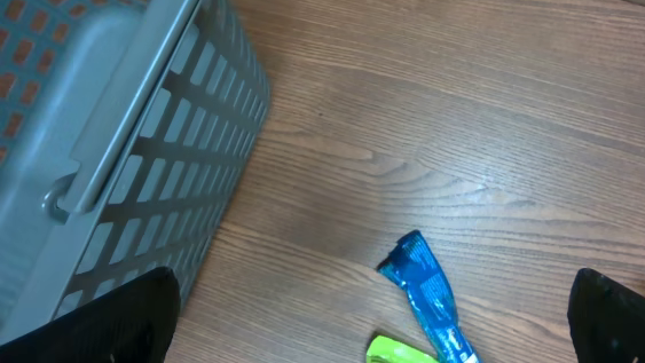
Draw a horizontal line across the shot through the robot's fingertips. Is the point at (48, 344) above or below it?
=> In the shot, the point at (48, 344) is below the robot's fingertips.
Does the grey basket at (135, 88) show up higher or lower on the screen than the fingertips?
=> In the image, the grey basket at (135, 88) appears higher than the fingertips.
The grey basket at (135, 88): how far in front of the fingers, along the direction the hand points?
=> Around 70 millimetres to go.
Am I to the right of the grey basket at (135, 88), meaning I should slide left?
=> Yes.
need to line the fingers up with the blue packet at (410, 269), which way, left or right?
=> Easy: right.
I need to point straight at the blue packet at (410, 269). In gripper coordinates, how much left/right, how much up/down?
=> It's 44 millimetres to the right and 199 millimetres down.
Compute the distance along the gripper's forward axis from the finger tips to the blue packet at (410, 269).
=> 222 millimetres more.
